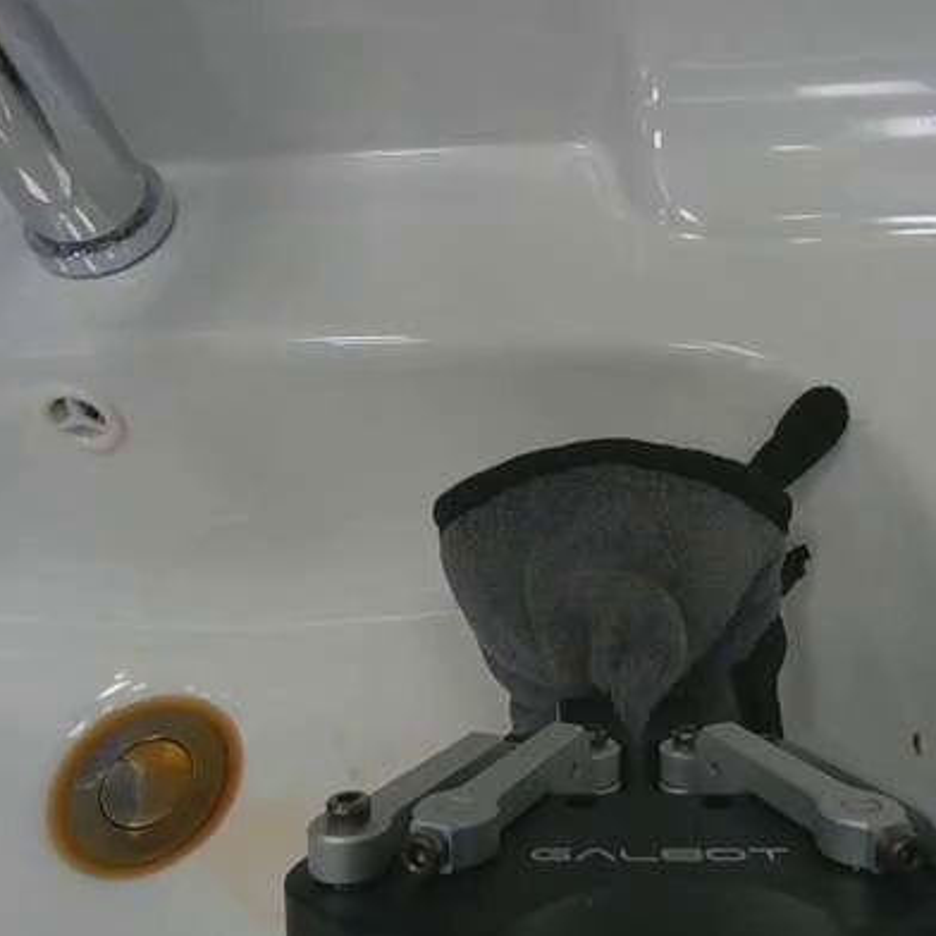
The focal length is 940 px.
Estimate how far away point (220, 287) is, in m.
0.310
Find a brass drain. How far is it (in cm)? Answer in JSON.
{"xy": [144, 789], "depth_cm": 34.2}
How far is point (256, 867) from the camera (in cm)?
32.0
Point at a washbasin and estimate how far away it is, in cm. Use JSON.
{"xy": [521, 182], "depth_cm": 32.5}
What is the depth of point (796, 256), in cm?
28.6
